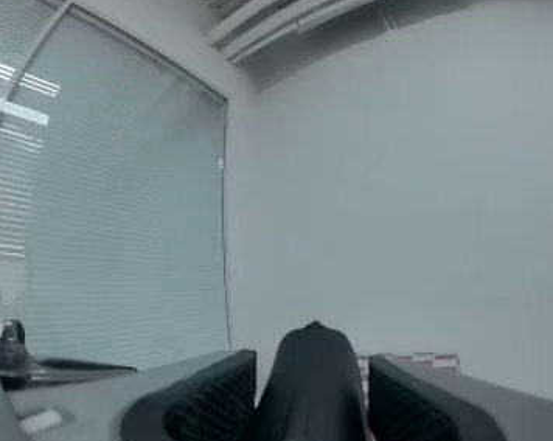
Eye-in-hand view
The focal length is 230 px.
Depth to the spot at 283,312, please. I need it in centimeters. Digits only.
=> 123.7
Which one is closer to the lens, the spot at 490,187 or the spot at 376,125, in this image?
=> spot at 490,187
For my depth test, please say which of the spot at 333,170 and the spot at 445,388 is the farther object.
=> spot at 333,170
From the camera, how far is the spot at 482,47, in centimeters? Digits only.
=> 80.4
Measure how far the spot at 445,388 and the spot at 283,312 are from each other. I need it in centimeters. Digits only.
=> 126.7
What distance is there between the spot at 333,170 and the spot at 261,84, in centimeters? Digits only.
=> 103.0
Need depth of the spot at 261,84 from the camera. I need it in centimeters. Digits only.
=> 172.2
